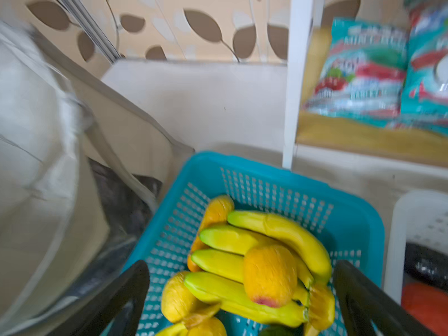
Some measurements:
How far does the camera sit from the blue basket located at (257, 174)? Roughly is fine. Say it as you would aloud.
Twenty-six centimetres.
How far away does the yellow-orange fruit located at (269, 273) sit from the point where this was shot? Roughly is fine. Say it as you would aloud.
Twenty centimetres.
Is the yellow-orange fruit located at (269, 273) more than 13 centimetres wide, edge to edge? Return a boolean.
False
